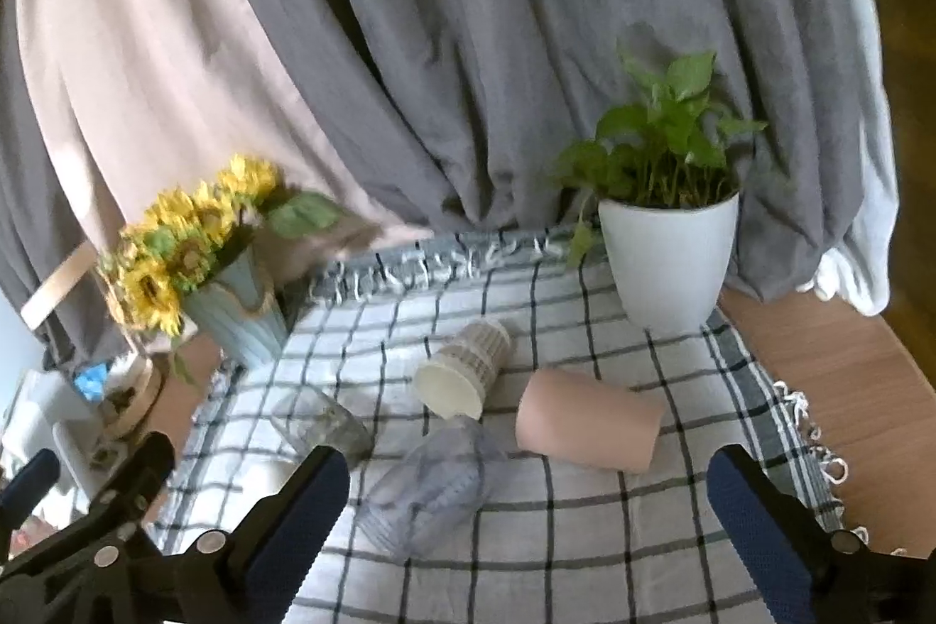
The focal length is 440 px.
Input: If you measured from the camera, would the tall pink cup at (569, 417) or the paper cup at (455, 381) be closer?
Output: tall pink cup
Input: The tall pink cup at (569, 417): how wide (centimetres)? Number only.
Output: 6.7
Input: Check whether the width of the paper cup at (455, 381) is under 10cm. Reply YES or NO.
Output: YES
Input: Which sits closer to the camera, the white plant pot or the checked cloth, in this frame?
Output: checked cloth
